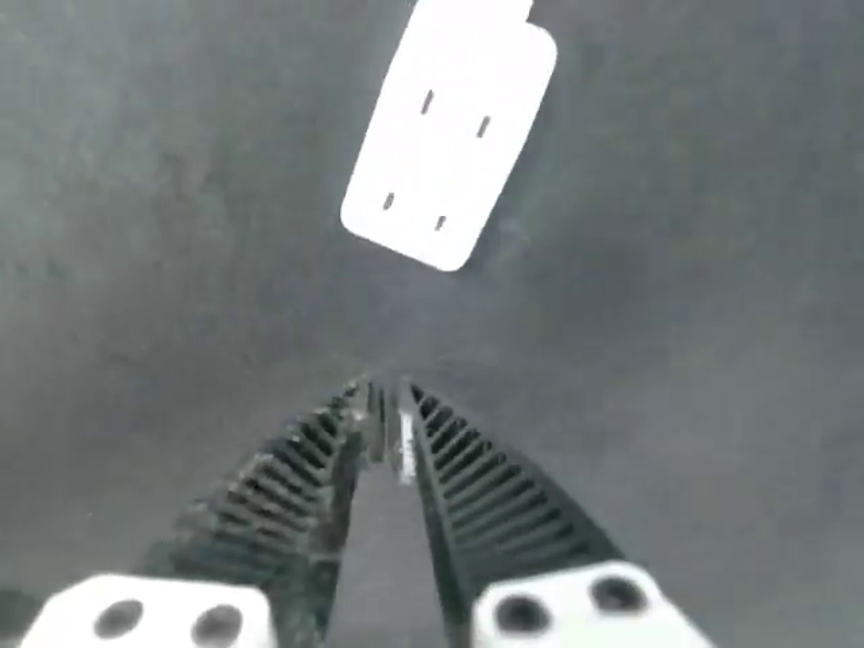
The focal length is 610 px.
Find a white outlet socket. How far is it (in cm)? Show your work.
Location: (466, 81)
Edge pixels: (381, 92), (521, 149)
Size in pixels = √((521 − 381)² + (149 − 92)²) = 151 px
Actual size ≈ 2.9 cm
Depth = focal length × actual size / size in pixels = 610 × 2.9 / 151 = 11.7 cm
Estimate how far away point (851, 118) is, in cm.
13.1
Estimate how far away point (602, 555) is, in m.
0.09
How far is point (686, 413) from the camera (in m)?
0.18
